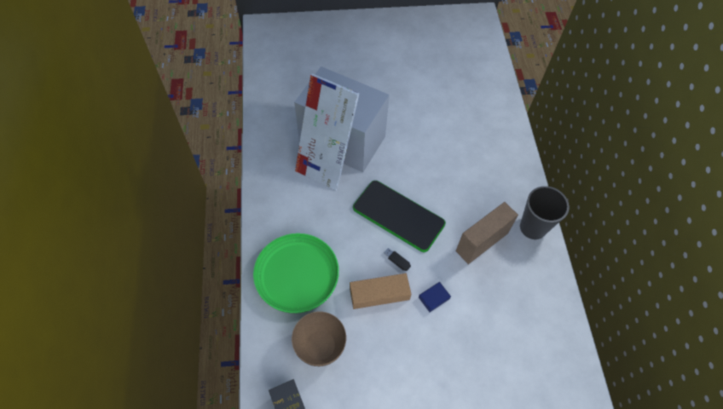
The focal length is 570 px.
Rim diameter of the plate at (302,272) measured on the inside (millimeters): 139
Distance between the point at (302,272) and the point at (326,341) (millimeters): 126
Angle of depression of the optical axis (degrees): 61
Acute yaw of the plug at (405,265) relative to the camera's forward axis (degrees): 52
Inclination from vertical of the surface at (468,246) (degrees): 1
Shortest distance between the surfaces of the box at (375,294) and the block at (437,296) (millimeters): 14
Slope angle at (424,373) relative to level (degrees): 0
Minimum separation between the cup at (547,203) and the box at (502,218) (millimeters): 16
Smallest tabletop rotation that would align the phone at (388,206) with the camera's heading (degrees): 58
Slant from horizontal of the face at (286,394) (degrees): 0
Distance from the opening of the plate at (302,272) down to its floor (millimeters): 15
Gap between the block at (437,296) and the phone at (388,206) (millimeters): 62
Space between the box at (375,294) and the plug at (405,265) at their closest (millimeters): 14
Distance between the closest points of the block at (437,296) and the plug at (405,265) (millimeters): 48
